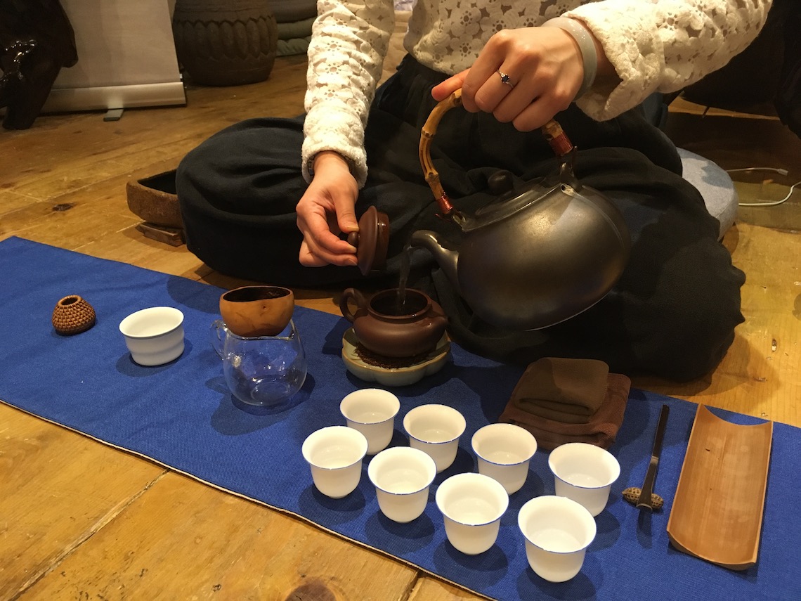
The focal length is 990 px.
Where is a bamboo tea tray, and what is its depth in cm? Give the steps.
Location: (721, 491)
Endpoints: (712, 561), (730, 422)
Apparent size = sqrt((730 - 712)**2 + (561 - 422)**2) = 140 px
Real size ~ 11.6 cm
Depth = focal length * real size / apparent size = 990 * 11.6 / 140 = 82.0 cm
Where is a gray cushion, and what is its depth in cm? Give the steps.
Location: (711, 188)
Endpoints: (682, 148), (733, 222)
Apparent size = sqrt((733 - 682)**2 + (222 - 148)**2) = 90 px
Real size ~ 11.8 cm
Depth = focal length * real size / apparent size = 990 * 11.8 / 90 = 129.8 cm
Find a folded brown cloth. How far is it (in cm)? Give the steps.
Location: (577, 433)
Endpoints: (498, 419), (624, 408)
Apparent size = sqrt((624 - 498)**2 + (419 - 408)**2) = 126 px
Real size ~ 11.1 cm
Depth = focal length * real size / apparent size = 990 * 11.1 / 126 = 87.2 cm
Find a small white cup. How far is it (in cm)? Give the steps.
Location: (556, 536)
Endpoints: (549, 495), (564, 581)
Apparent size = sqrt((564 - 549)**2 + (581 - 495)**2) = 87 px
Real size ~ 6.6 cm
Depth = focal length * real size / apparent size = 990 * 6.6 / 87 = 75.1 cm
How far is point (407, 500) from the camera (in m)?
0.77
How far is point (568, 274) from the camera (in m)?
0.78
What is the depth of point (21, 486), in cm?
84.8
